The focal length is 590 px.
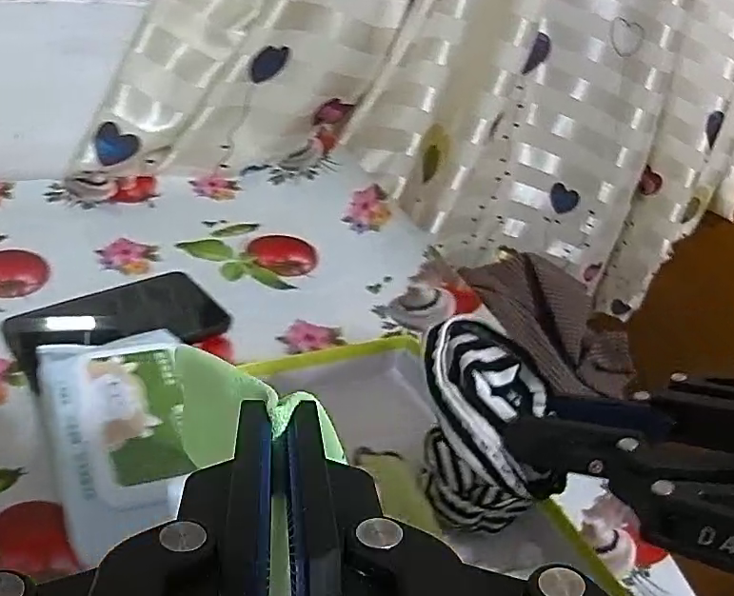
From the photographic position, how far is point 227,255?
1.690 feet

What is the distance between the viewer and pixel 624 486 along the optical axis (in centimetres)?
17.5

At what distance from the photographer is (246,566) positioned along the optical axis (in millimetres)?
76

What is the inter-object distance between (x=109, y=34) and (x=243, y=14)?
12.8 centimetres

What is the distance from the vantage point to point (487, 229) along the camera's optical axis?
0.894 metres

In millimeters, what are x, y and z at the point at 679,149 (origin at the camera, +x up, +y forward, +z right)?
(221, 811, 502)

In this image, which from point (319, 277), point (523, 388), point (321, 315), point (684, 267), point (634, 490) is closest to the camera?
point (634, 490)

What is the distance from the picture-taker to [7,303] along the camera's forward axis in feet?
1.244

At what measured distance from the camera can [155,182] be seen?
583 mm

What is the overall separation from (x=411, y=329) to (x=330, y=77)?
10.63 inches

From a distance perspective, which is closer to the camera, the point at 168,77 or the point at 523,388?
the point at 523,388

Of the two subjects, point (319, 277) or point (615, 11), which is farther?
point (615, 11)

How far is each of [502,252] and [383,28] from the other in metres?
0.464

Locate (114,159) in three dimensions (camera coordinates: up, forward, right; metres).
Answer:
(0.137, 0.527, -0.246)

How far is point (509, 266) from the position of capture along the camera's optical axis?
2.611 ft

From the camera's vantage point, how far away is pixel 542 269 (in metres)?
0.781

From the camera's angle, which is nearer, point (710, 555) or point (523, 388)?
point (710, 555)

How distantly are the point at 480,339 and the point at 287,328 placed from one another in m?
0.256

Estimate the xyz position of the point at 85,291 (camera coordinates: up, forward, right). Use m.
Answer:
(0.003, 0.420, -0.219)

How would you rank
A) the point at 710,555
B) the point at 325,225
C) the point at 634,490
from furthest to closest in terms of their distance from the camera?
1. the point at 325,225
2. the point at 634,490
3. the point at 710,555

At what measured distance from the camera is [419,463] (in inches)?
14.00

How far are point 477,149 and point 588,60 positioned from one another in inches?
9.41

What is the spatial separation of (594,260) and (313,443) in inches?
35.83
